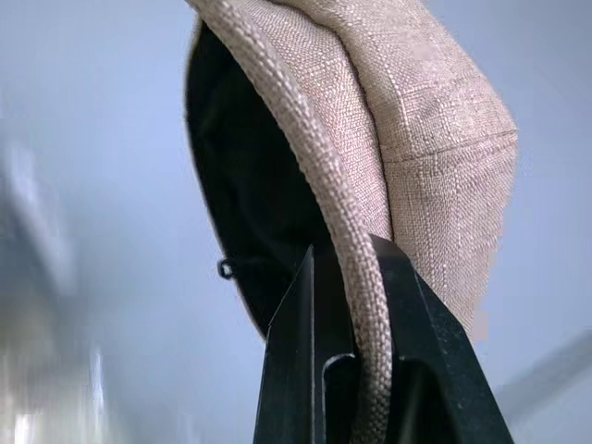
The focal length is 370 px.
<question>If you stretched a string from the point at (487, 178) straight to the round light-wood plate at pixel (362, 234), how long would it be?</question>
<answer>I don't see the round light-wood plate anywhere in the frame.</answer>
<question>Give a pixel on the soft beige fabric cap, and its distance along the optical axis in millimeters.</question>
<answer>(407, 119), 92 millimetres</answer>
